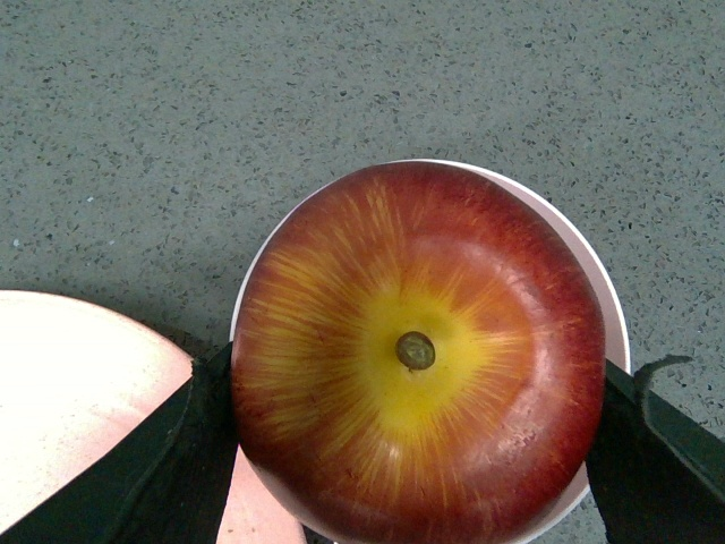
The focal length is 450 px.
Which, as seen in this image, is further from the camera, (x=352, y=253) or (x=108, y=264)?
(x=108, y=264)

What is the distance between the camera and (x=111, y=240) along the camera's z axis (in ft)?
0.611

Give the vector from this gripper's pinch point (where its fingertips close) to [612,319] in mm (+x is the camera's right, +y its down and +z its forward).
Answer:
(69, -6, 40)

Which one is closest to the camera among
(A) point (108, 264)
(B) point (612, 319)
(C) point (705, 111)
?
(B) point (612, 319)

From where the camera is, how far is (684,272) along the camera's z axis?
7.38 inches

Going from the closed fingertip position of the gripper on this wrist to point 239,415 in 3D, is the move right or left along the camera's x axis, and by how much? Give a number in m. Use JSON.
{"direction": "left", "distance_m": 0.032}

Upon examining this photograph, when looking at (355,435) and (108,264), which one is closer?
(355,435)

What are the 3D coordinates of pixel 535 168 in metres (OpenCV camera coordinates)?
(0.076, -0.049, 0.198)

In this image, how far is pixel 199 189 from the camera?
19.4cm

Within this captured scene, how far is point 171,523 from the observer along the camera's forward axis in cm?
6.6

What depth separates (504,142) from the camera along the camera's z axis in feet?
0.661

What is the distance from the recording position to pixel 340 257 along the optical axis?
0.079m

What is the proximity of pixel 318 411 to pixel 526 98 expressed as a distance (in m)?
0.189

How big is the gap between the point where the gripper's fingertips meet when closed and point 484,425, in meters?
0.030

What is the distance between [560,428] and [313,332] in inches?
1.72

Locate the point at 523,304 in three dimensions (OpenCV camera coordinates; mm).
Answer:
(27, 4, 75)

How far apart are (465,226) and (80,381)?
0.153 m

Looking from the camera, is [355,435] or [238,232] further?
[238,232]

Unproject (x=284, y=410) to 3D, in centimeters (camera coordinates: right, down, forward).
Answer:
(-1.3, 2.2, 7.6)

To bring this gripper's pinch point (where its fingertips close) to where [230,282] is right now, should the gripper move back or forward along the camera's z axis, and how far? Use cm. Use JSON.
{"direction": "forward", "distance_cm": 8.1}

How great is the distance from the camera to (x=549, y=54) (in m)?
0.214

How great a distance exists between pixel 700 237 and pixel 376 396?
18.8cm

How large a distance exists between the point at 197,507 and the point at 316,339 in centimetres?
3.4

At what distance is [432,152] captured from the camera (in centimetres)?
20.0

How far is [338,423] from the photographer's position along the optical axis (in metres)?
0.075

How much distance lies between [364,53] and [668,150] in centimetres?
14.6

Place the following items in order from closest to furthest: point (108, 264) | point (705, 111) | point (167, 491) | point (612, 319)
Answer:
point (167, 491) → point (612, 319) → point (108, 264) → point (705, 111)
